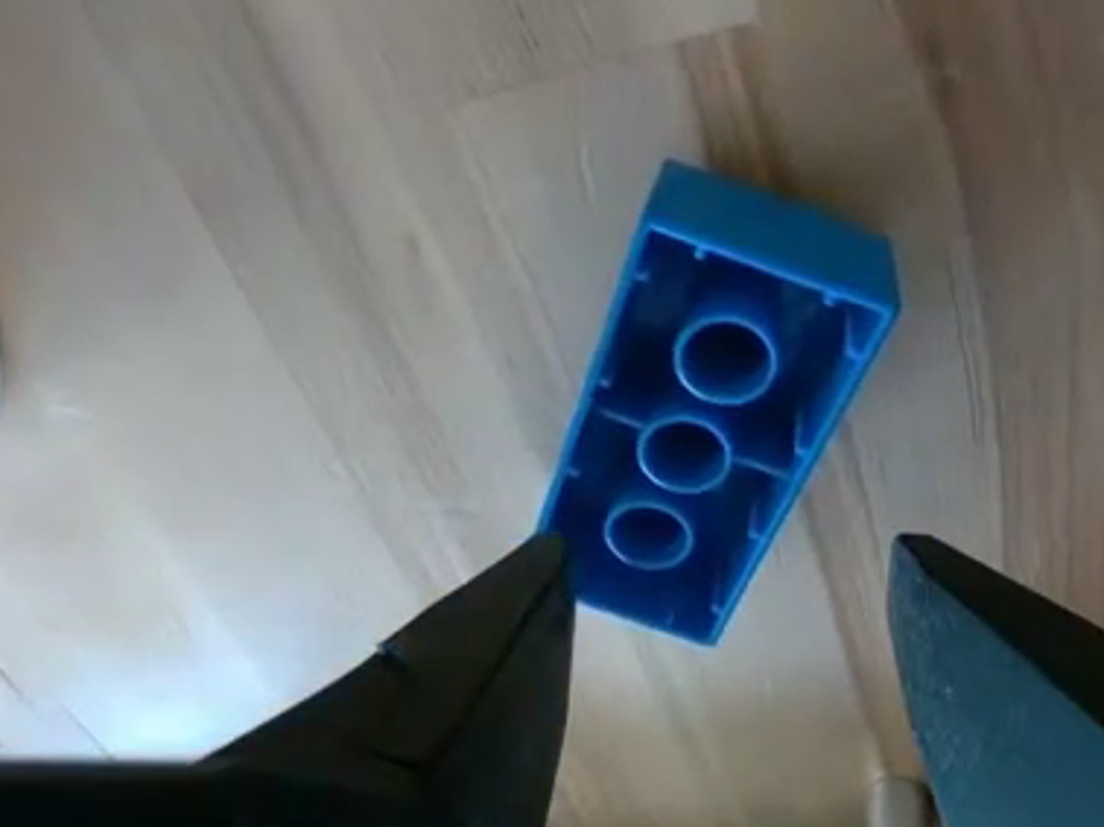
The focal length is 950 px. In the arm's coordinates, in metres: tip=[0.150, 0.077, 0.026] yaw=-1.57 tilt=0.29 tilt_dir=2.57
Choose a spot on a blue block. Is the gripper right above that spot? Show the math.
Blue block: at (714, 395)
Spot straight below the gripper: (762, 470)
Gap right in the image ≈ -0.007 m
Gap up in the image ≈ 0.012 m
Image right, in the arm's axes = (cos(yaw), sin(yaw)) = (cos(-1.57), sin(-1.57)) = (0.001, -1.000)
Image up, in the arm's axes = (-sin(yaw), cos(yaw)) = (1.000, 0.001)
Move = gap right × image right + gap up × image up = -0.007 × (0.001, -1.000) + 0.012 × (1.000, 0.001) = (0.012, 0.007) m
Goal = tip + move = (0.150, 0.077) + (0.012, 0.007) = (0.162, 0.084) m
Distance to move = √(0.012² + 0.007²) = 0.014 m
Lined up (within 0.02 m)? 0.014 < 0.02, so yes
